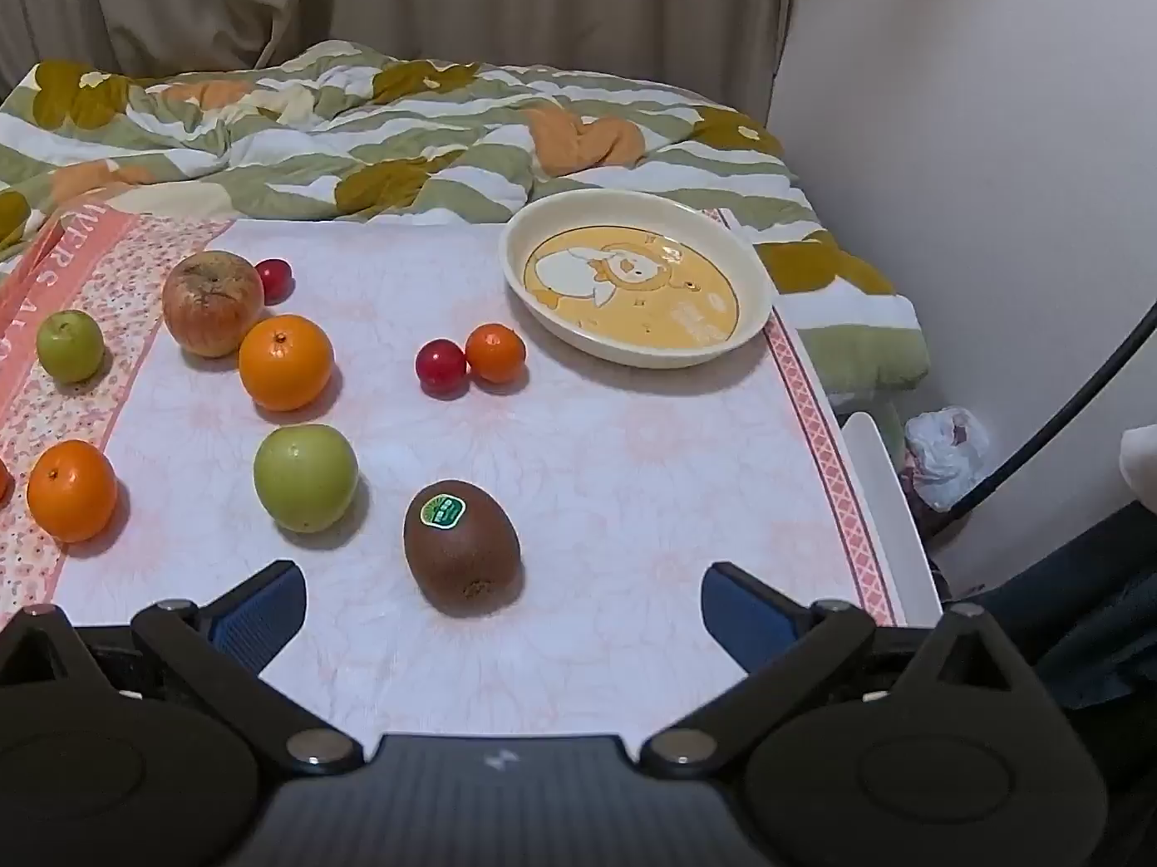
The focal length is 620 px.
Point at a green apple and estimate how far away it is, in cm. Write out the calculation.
Location: (305, 469)
Endpoints: (305, 424), (305, 532)
Apparent size = 532 - 424 = 108 px
True size ≈ 5.4 cm
Depth = focal length · true size / apparent size = 620 · 5.4 / 108 = 31.0 cm
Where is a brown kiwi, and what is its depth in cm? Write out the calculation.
Location: (461, 545)
Endpoints: (409, 563), (513, 528)
Apparent size = √((513 - 409)² + (563 - 528)²) = 110 px
True size ≈ 5.1 cm
Depth = focal length · true size / apparent size = 620 · 5.1 / 110 = 28.7 cm
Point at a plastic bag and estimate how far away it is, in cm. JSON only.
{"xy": [947, 443], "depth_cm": 71.2}
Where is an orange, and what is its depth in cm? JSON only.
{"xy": [74, 484], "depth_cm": 27.8}
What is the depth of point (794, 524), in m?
0.329
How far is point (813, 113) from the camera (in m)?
1.087
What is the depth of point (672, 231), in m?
0.491
